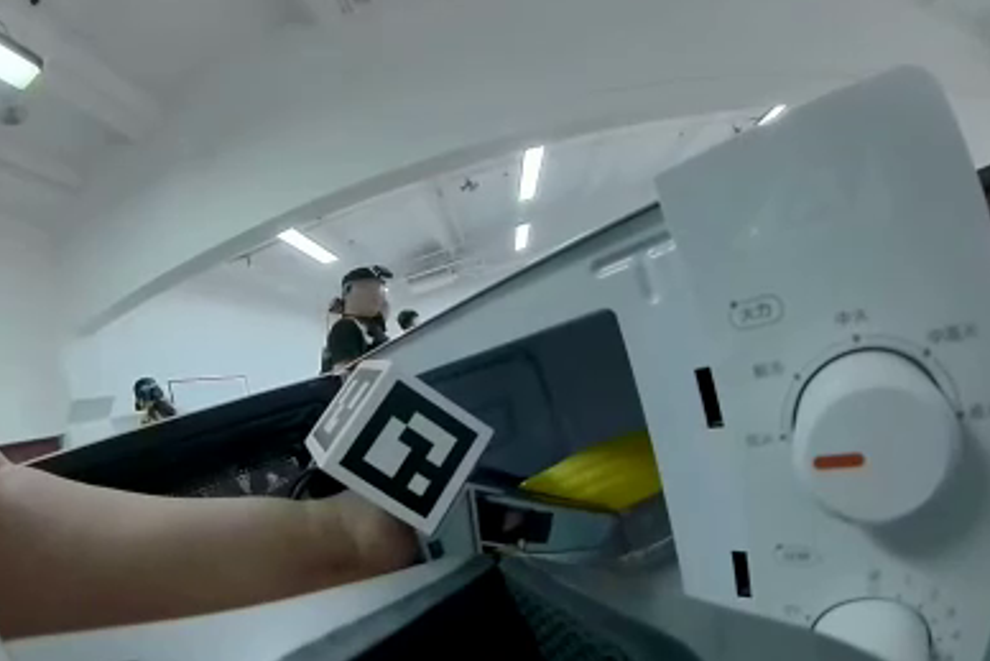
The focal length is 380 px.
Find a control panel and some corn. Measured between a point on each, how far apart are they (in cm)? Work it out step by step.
Control panel: at (840, 440), depth ≈ 6.9 cm
Corn: at (605, 473), depth ≈ 25.6 cm
Difference across the image ≈ 6.1 cm
Depth difference = 25.6 − 6.9 = 18.7 cm
Straight-line distance = √(difference across the image² + depth difference²) = √(6.1² + 18.7²) = 19.7 cm
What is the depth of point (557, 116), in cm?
184.1
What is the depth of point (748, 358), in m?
0.098
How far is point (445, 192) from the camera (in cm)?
387.0
